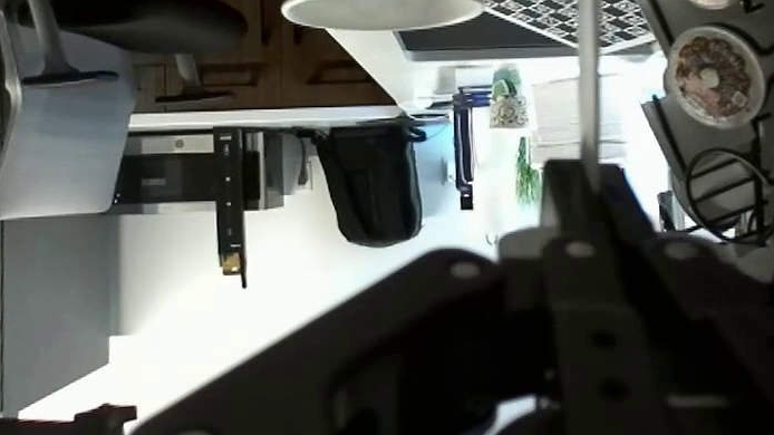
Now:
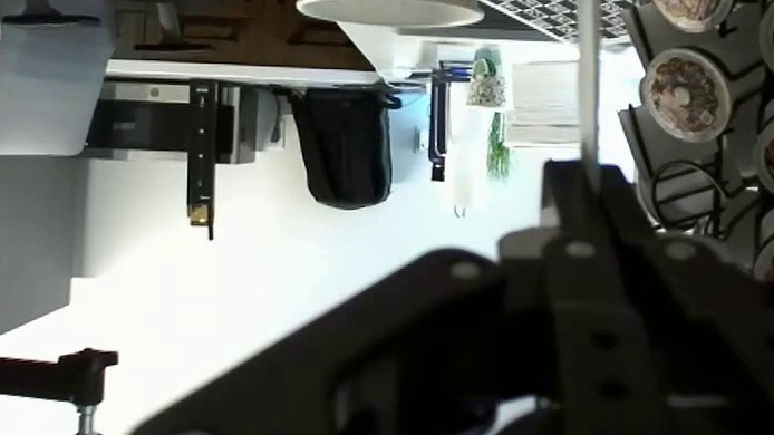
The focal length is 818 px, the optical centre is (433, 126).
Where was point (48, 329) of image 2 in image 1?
[85, 392]
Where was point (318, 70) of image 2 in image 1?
[339, 109]
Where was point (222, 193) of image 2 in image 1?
[253, 240]
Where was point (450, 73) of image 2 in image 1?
[470, 98]
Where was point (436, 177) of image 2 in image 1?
[465, 206]
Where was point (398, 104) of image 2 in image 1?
[423, 136]
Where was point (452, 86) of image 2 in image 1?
[474, 111]
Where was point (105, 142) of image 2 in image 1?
[134, 197]
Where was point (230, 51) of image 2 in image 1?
[250, 97]
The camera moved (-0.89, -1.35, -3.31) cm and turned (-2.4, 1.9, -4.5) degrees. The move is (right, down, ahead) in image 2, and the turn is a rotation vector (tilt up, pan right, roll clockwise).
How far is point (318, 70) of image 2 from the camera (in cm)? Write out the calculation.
Match in image 1: (339, 109)
Lens distortion: small
With the camera's turn undone = (339, 109) rotated by (2.4, -1.9, 4.5) degrees = (314, 66)
Disparity in x = 314 - 318 = -4 px, too small to triangulate
Depth by eye ≈ 294.1 cm
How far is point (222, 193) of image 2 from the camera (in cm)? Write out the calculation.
Match in image 1: (253, 240)
Lens distortion: small
With the camera's turn undone = (253, 240) rotated by (2.4, -1.9, 4.5) degrees = (218, 191)
Disparity in x = 218 - 222 = -4 px, too small to triangulate
Depth by eye ≈ 339.3 cm
